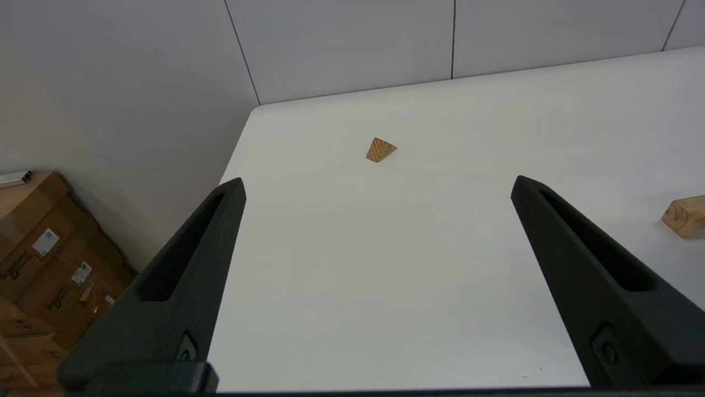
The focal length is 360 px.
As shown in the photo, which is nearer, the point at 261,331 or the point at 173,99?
the point at 261,331

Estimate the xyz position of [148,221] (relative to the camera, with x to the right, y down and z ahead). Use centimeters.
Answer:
(-60.4, 5.3, 101.7)

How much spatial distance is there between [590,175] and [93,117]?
0.96 m

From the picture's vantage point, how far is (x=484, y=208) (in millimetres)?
441

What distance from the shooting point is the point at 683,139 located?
490 millimetres

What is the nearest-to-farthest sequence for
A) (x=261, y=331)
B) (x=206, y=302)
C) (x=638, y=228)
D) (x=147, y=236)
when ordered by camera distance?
(x=206, y=302) → (x=261, y=331) → (x=638, y=228) → (x=147, y=236)

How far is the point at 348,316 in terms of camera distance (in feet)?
1.17

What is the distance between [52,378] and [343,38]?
1.27 m

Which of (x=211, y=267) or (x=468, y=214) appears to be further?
(x=468, y=214)

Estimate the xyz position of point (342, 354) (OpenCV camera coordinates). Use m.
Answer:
(-0.014, 0.139, 0.327)

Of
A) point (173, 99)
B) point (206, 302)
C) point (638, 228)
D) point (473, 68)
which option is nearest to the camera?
point (206, 302)

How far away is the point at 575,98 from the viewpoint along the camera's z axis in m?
0.60

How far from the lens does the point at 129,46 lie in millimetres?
680

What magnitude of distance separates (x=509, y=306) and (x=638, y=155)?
1.038 feet

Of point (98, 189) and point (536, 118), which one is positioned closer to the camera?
point (536, 118)

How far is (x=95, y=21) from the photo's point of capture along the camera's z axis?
652 mm

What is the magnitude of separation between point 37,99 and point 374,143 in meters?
0.76

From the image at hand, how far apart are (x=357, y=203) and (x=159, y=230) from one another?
0.81m

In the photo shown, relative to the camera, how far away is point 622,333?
7.0 cm

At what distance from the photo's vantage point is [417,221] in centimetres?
43.9

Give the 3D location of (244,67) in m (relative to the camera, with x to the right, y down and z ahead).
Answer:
(-0.225, -0.270, 0.703)

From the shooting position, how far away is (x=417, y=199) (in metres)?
0.47

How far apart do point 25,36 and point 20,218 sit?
41.9 centimetres
